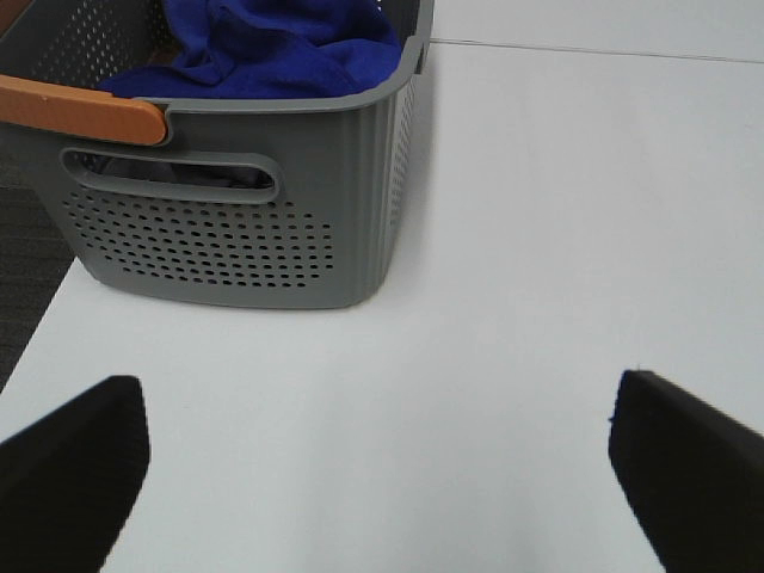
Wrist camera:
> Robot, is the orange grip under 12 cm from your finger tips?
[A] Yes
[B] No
B
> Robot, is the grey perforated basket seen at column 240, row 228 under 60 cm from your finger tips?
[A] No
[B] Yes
B
